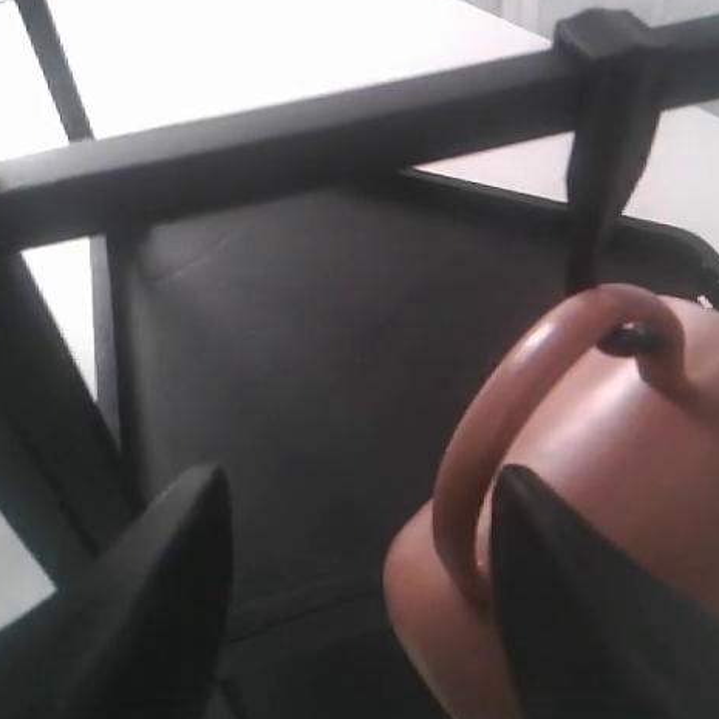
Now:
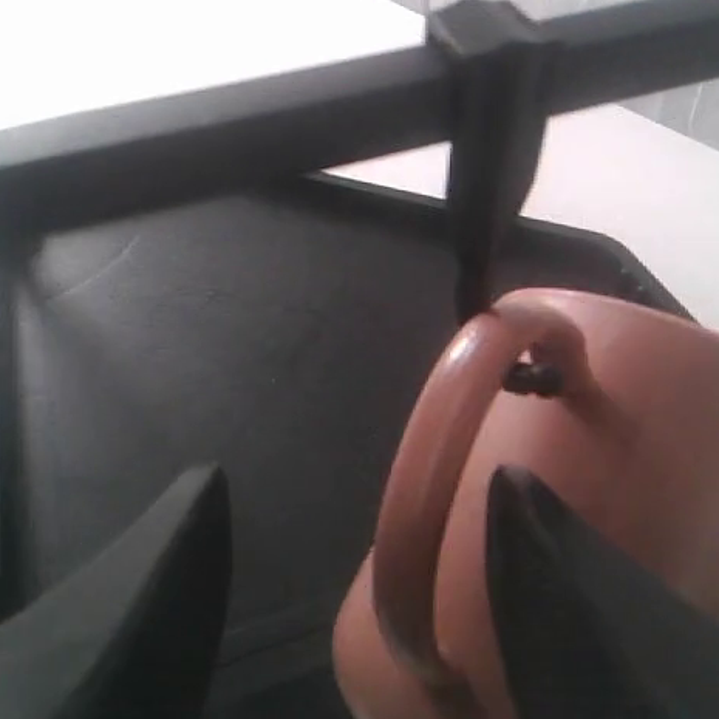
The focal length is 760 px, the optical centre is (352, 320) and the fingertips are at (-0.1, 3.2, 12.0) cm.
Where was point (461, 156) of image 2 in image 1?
[582, 145]
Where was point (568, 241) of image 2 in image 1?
[653, 237]
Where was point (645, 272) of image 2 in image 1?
out of view
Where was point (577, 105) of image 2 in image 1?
[688, 102]
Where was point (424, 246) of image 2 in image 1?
[505, 238]
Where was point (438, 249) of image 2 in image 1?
[521, 241]
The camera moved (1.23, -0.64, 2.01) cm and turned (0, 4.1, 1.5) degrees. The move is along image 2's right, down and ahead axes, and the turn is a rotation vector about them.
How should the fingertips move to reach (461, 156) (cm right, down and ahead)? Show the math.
Same point in image 1: (582, 145)
Lens distortion: small
Corrected for the turn = (582, 145) rotated by (0, -4.1, -1.5) degrees = (519, 143)
Parallax in x = 519 - 461 = 58 px
Pixels from centre = 519 - 352 = 167 px
Depth = (focal length * move right - pixels from centre * move ahead) / parallax = (760 * 1.23 - 167 * 2.01) / 58 = (934.8 - 335.67) / 58 = 599.13 / 58 = 10.3 cm
Right of the camera = (x - centre x) * depth / focal length = (461 - 352) * 10.3 / 760 = 1.5 cm
Down from the camera = (y - centre y) * depth / focal length = (156 - 320) * 10.3 / 760 = -2.2 cm
From the fingertips = (right, down, depth) - fingertips = (1.5, -2.2, 10.3) - (-0.1, 3.2, 12.0) = (1.6, -5.4, -1.7) cm
Between the fingers? no
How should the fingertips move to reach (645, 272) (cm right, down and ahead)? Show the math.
Same point in image 1: out of view, so can't triangulate
Estimated depth: about 27.9 cm
Right of the camera = (x - centre x) * depth / focal length = (645 - 352) * 27.9 / 760 = 10.8 cm
Down from the camera = (y - centre y) * depth / focal length = (272 - 320) * 27.9 / 760 = -1.8 cm
From the fingertips = (right, down, depth) - fingertips = (10.8, -1.8, 27.9) - (-0.1, 3.2, 12.0) = (10.9, -5.0, 15.9) cm
Between the fingers? no
